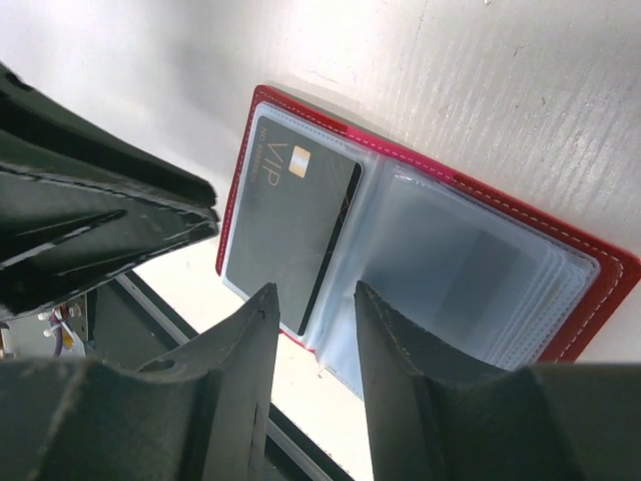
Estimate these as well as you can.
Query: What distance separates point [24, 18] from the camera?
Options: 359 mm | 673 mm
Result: 359 mm
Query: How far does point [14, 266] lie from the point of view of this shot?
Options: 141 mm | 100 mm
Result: 141 mm
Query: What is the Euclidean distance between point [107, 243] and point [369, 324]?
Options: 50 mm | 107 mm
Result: 107 mm
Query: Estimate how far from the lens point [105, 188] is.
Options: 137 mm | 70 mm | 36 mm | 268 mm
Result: 137 mm
